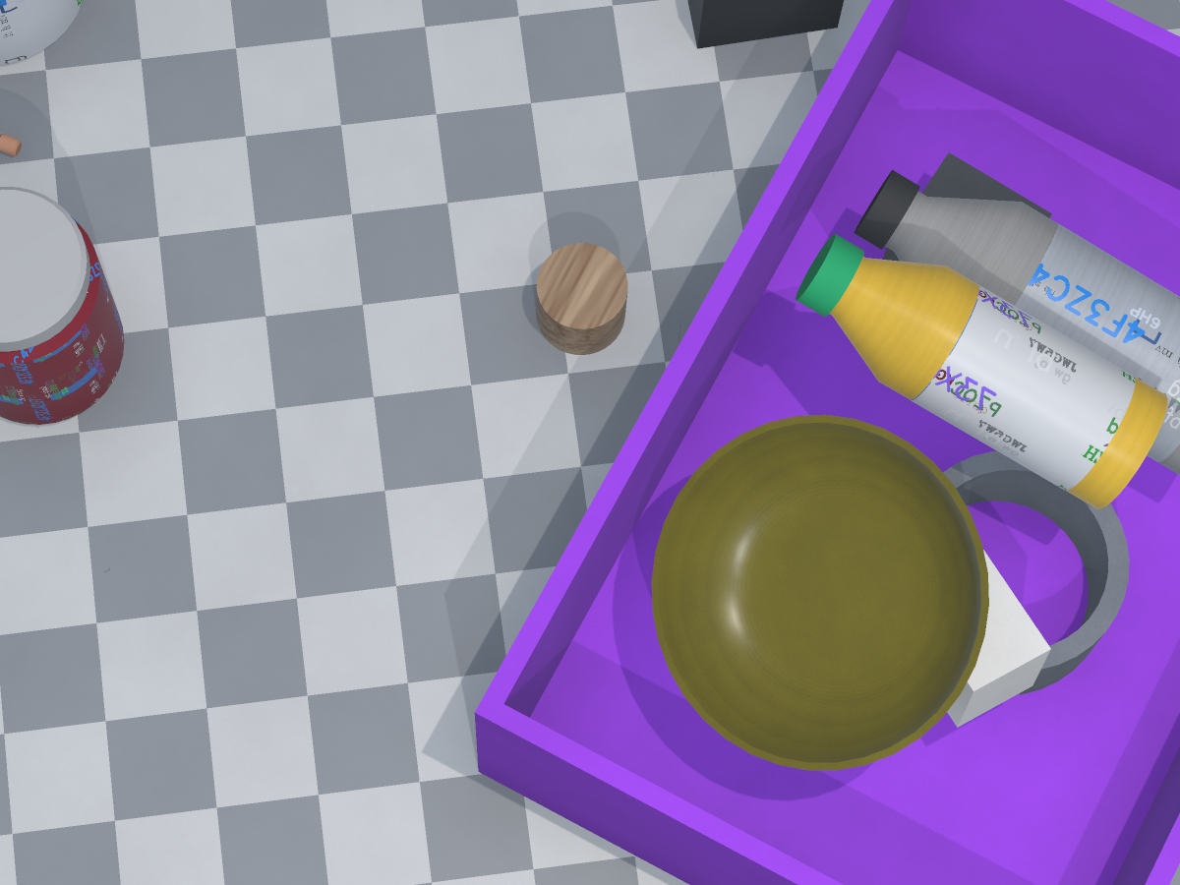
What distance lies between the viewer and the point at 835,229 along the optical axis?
1.390 metres

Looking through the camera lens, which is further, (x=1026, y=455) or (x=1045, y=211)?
(x=1045, y=211)

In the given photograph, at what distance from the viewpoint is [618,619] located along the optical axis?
4.392ft

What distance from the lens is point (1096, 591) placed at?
1.323m

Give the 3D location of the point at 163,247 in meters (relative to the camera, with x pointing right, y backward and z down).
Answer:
(-0.185, -1.385, -0.085)

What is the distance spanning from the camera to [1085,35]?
1.315m

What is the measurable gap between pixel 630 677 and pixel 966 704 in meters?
0.156

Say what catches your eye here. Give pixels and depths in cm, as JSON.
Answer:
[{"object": "bowl", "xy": [820, 592], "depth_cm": 125.7}]

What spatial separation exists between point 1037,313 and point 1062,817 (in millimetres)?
213

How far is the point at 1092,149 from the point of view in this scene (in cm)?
140.4

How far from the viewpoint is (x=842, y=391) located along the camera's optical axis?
53.91 inches

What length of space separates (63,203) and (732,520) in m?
0.340

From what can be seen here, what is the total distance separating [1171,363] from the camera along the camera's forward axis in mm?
1268

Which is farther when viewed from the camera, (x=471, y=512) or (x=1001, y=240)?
(x=471, y=512)

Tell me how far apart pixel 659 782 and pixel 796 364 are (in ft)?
0.629

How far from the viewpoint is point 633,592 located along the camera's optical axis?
134.2 cm

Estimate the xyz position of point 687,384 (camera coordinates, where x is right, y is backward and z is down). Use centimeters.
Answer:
(3.9, -127.1, -2.3)
